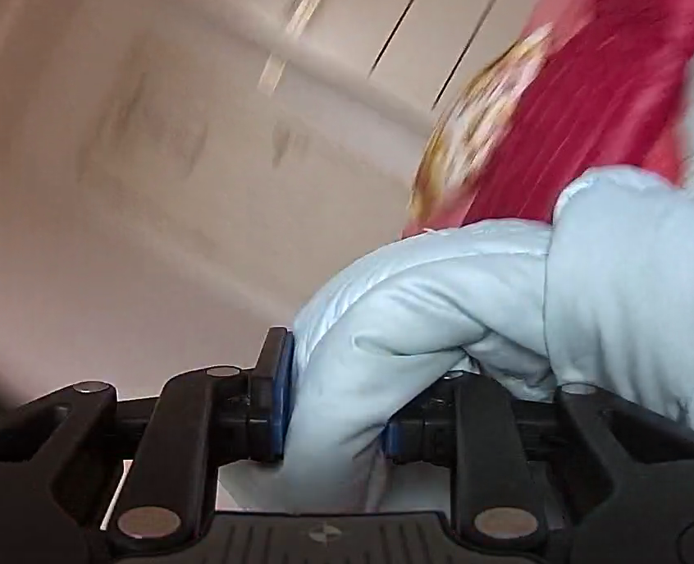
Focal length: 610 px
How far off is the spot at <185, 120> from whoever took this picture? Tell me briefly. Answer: Approximately 2.80 meters.
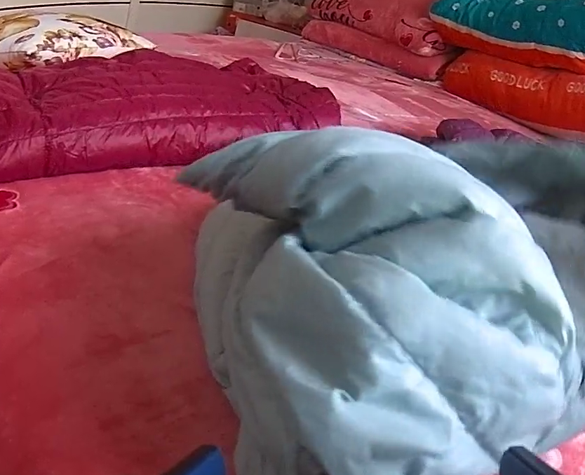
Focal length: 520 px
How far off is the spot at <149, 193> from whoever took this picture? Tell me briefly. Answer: Approximately 0.51 meters.
